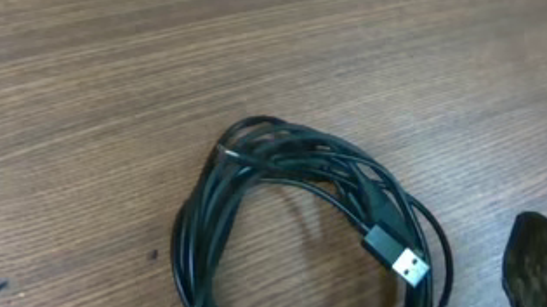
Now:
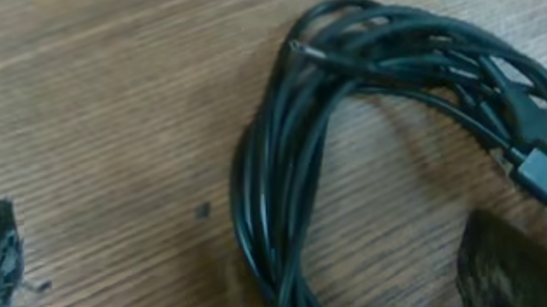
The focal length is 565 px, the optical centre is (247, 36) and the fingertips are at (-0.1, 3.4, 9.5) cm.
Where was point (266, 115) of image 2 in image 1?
[198, 193]
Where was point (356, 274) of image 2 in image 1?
out of view
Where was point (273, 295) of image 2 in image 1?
out of view
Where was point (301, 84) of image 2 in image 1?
[223, 173]
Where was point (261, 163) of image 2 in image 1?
[192, 225]
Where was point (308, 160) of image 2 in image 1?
[223, 224]
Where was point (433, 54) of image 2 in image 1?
[318, 158]
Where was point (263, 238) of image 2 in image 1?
[189, 273]
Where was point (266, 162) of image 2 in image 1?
[195, 224]
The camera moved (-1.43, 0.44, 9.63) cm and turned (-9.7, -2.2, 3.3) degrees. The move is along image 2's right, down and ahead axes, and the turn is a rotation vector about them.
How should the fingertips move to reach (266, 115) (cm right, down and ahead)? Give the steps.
In image 1: (198, 193)
Lens distortion: small
Without the rotation = (198, 193) rotated by (9.7, 2.2, -3.3) degrees = (227, 95)
Disparity in x = 227 - 266 = -39 px
Pixels from centre = 227 - 247 = -20 px
Depth = (focal length * move right - pixels from centre * move ahead) / disparity = (565 * (-1.43) - (-20) * 9.63) / (-39) = (-807.95 - (-192.6)) / (-39) = -615.35 / (-39) = 15.8 cm
Right of the camera = (x - centre x) * depth / focal length = (266 - 247) * 15.8 / 565 = 0.5 cm
Down from the camera = (y - centre y) * depth / focal length = (115 - 36) * 15.8 / 565 = 2.2 cm
Offset = (right, down, depth) - fingertips = (0.5, 2.2, 15.8) - (-0.1, 3.4, 9.5) = (0.6, -1.2, 6.3) cm
Is that point where the fingertips would close? no
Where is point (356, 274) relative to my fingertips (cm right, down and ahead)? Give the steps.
In image 1: out of view, so can't triangulate
Estimated depth: about 17.1 cm
Right of the camera = (x - centre x) * depth / focal length = (356 - 247) * 17.1 / 565 = 3.3 cm
Down from the camera = (y - centre y) * depth / focal length = (274 - 36) * 17.1 / 565 = 7.2 cm
Offset = (right, down, depth) - fingertips = (3.3, 7.2, 17.1) - (-0.1, 3.4, 9.5) = (3.4, 3.8, 7.6) cm
Is that point where the fingertips would close? no
